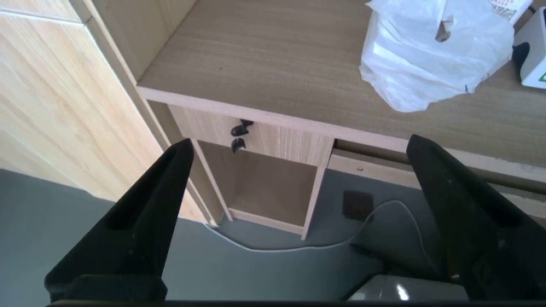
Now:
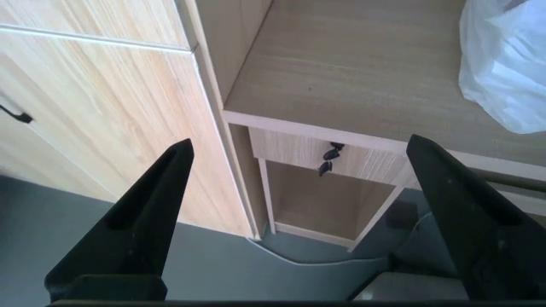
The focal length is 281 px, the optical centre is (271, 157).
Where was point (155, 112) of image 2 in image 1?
[75, 87]
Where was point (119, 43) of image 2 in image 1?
[18, 14]
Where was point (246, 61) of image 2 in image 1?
[168, 42]
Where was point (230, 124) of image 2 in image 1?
[149, 101]
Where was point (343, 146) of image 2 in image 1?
[252, 123]
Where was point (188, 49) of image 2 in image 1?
[79, 22]
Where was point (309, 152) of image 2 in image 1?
[226, 130]
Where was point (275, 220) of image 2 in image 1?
[229, 206]
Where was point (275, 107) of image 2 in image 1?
[185, 83]
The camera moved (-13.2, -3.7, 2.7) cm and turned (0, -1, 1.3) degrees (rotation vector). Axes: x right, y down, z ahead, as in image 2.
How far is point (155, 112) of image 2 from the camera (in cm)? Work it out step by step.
Same point in image 1: (75, 87)
Lens distortion: small
Corrected for the turn = (75, 87) rotated by (0, 1, -1.3) degrees = (81, 92)
Parallax in x = 81 − 155 = -74 px
Pixels from centre = 81 − 271 = -190 px
Depth = (focal length × move right − pixels from centre × move ahead) ÷ parallax = (281 × (-13.2) − (-190) × 2.7) ÷ (-74) = (-3709.2 − (-513)) ÷ (-74) = -3196.2 ÷ (-74) = 43.2 cm
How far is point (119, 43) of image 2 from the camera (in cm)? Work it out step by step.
Same point in image 1: (18, 14)
Lens distortion: small
Corrected for the turn = (18, 14) rotated by (0, 1, -1.3) degrees = (24, 22)
Parallax in x = 24 − 119 = -95 px
Pixels from centre = 24 − 271 = -247 px
Depth = (focal length × move right − pixels from centre × move ahead) ÷ parallax = (281 × (-13.2) − (-247) × 2.7) ÷ (-95) = (-3709.2 − (-666.9)) ÷ (-95) = -3042.3 ÷ (-95) = 32.0 cm
